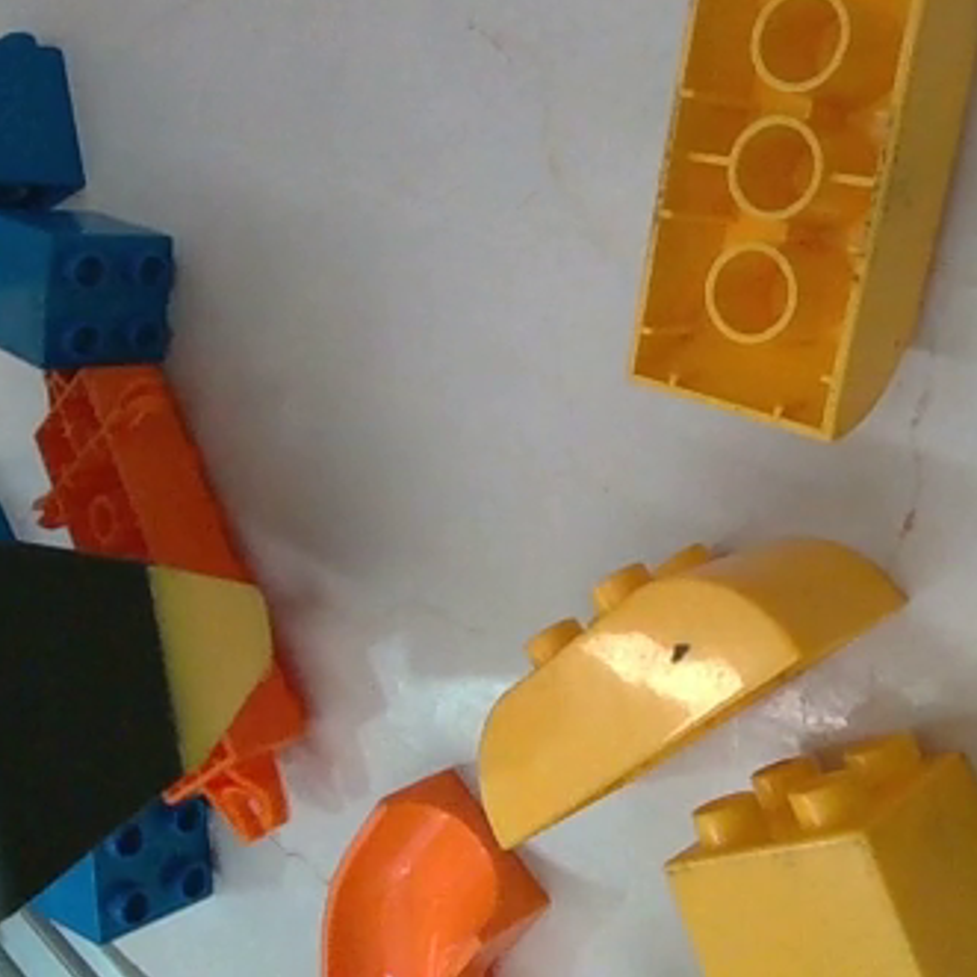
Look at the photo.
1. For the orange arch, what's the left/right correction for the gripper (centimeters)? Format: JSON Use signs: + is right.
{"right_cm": -0.9}
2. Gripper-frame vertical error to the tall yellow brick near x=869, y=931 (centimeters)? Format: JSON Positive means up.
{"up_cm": -4.5}
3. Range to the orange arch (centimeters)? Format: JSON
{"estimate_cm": 21.6}
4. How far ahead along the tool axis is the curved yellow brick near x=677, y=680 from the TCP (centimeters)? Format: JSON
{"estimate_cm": 5.0}
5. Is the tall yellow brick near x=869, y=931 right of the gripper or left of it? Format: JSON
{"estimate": "right"}
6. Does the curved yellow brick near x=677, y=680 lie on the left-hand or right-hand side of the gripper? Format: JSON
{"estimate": "right"}
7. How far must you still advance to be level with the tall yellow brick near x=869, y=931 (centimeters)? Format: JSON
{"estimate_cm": 2.5}
